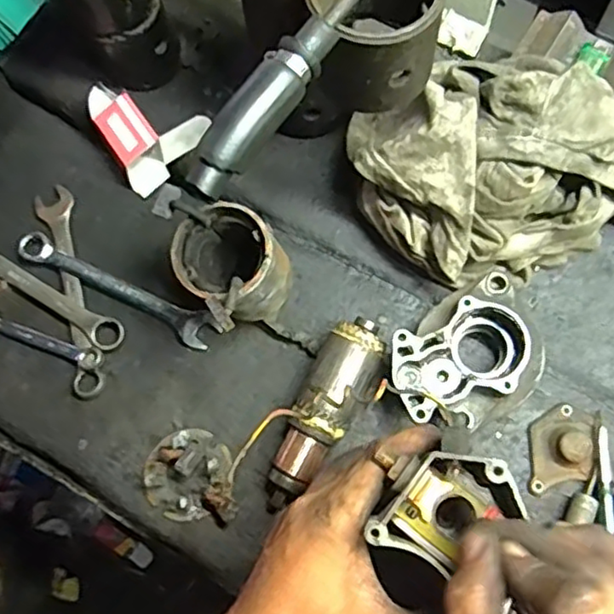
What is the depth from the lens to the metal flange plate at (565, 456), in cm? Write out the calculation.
Edge pixels: (560, 403), (559, 486)
Physical size across the line of sight ≈ 6.8 cm
Size in the image = √((560 − 559)² + (486 − 403)²) = 83 px
Focal length ≈ 640 px
Distance from the camera = focal length × physical size / size in the image = 640 × 6.8 / 83 = 52.4 cm
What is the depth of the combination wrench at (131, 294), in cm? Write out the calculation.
Edge pixels: (24, 235), (218, 331)
Physical size across the line of sight ≈ 19.6 cm
Size in the image = √((218 − 24)² + (331 − 235)²) = 216 px
Distance from the camera = focal length × physical size / size in the image = 640 × 19.6 / 216 = 58.1 cm
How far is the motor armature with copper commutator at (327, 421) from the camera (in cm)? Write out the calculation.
Edge pixels: (370, 321), (274, 512)
Physical size across the line of sight ≈ 17.3 cm
Size in the image = √((370 − 274)² + (512 − 321)²) = 214 px
Distance from the camera = focal length × physical size / size in the image = 640 × 17.3 / 214 = 51.7 cm
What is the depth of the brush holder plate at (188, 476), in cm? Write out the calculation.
Edge pixels: (188, 428), (188, 522)
Physical size across the line of sight ≈ 7.7 cm
Size in the image = 522 − 428 = 94 px
Distance from the camera = focal length × physical size / size in the image = 640 × 7.7 / 94 = 52.4 cm
